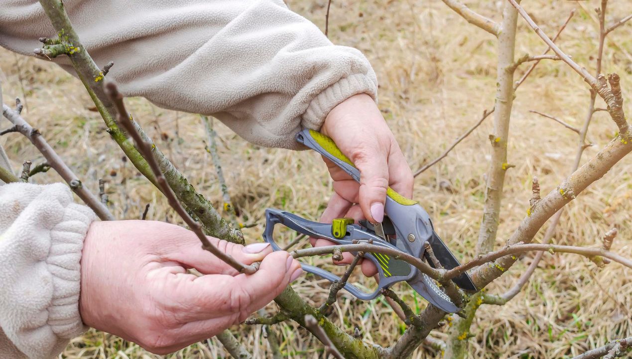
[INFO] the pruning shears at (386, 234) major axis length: 20.0 centimetres
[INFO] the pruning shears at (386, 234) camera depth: 67.0 centimetres
